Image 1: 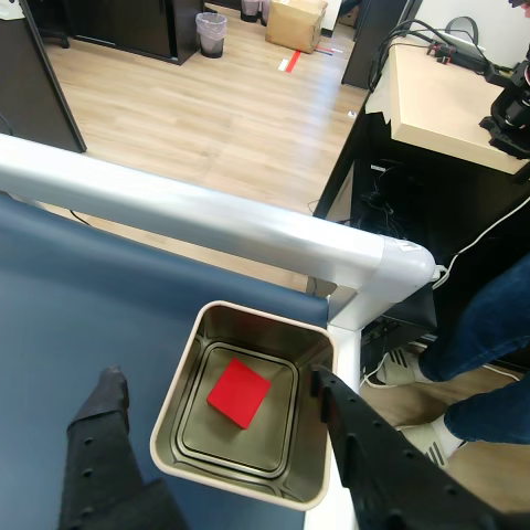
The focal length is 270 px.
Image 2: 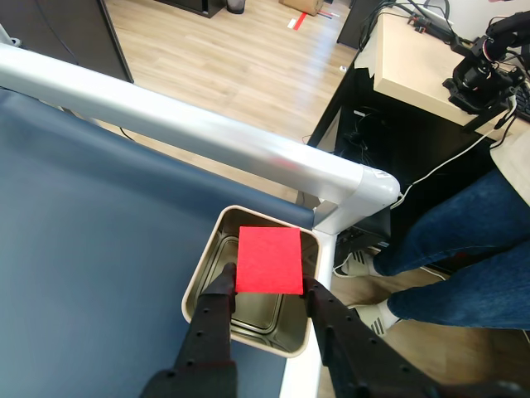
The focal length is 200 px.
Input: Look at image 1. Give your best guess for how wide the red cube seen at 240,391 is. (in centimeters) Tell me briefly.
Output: My estimate is 3.2 cm.
